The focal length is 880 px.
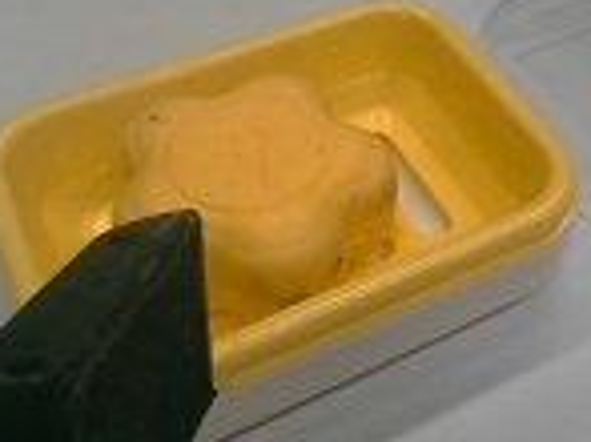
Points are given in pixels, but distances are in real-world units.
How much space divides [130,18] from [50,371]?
0.254 m

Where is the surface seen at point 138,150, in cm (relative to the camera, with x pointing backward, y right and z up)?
(-20.4, -3.4, 1.6)

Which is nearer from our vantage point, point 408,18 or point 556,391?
point 556,391

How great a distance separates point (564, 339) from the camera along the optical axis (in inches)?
8.42

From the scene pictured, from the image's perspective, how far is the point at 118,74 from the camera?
0.288 meters

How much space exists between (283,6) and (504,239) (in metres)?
0.148

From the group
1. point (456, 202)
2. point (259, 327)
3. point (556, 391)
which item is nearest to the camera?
point (259, 327)

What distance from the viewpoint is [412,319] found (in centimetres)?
19.3

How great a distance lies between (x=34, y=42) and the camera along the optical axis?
0.983 feet

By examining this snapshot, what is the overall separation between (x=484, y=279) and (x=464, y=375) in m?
0.029

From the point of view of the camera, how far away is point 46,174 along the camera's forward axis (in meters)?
0.228

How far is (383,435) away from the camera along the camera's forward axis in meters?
0.202

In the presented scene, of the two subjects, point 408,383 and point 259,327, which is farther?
point 408,383

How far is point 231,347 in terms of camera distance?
0.178 m

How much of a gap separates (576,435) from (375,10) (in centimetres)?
12.6

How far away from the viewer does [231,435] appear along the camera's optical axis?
205 mm

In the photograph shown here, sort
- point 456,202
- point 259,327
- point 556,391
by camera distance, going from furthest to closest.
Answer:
point 456,202
point 556,391
point 259,327

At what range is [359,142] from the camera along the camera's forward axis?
20.0 cm

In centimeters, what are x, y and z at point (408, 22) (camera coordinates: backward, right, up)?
(-24.3, 3.2, 5.6)

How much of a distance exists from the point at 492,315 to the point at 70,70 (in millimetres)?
157

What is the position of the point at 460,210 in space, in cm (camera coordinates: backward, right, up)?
(-23.1, 4.5, 0.3)

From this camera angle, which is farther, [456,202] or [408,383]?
[456,202]

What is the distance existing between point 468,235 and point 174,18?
15.5cm
